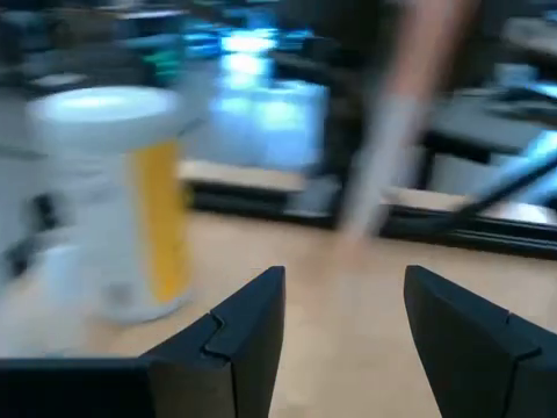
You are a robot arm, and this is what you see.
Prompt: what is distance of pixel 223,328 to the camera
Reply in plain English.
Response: The distance between the camera and pixel 223,328 comes out to 70 mm.

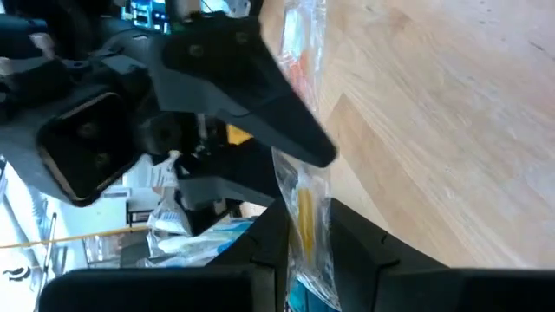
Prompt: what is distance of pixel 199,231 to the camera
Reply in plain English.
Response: The distance between the camera and pixel 199,231 comes out to 187 mm.

